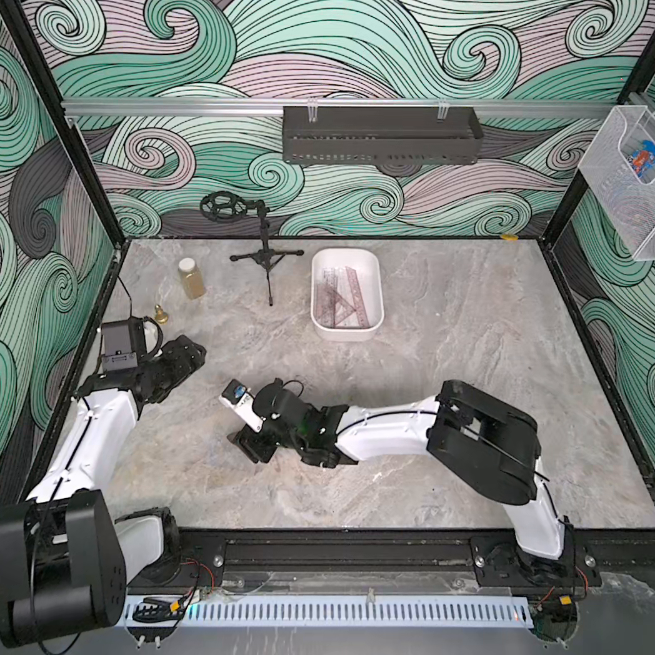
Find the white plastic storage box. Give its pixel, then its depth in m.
(347, 287), 1.124 m
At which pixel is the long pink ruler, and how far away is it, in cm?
(359, 304), 108.6 cm
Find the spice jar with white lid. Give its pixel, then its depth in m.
(195, 285), 1.085 m
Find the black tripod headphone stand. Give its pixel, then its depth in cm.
(227, 206), 94.3 cm
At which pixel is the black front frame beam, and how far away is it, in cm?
(349, 553), 77.4 cm
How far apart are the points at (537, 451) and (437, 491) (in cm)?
34.3
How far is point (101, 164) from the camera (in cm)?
109.9
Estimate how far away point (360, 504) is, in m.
0.809
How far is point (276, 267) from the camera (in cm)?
116.3
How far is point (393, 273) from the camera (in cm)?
116.6
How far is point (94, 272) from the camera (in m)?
1.158
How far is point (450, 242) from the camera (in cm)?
124.8
